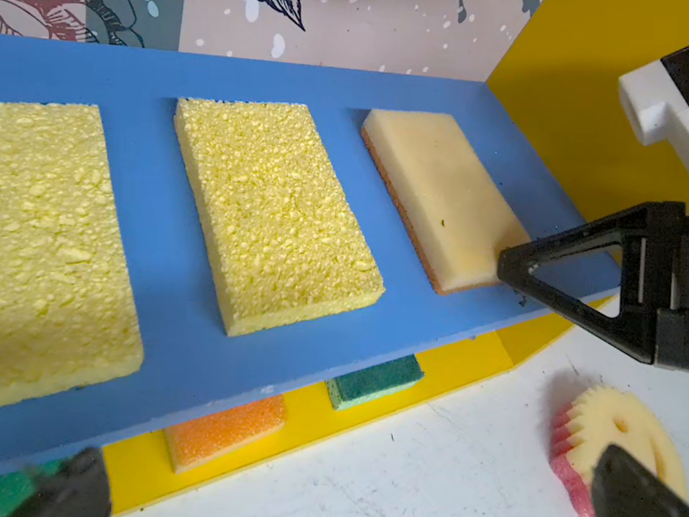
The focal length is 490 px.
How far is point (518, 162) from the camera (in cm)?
38.5
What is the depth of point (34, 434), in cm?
16.0
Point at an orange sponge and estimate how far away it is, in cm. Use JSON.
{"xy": [212, 435], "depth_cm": 28.7}
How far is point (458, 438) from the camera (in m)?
0.384
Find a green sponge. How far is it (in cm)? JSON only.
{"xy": [362, 386], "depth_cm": 34.5}
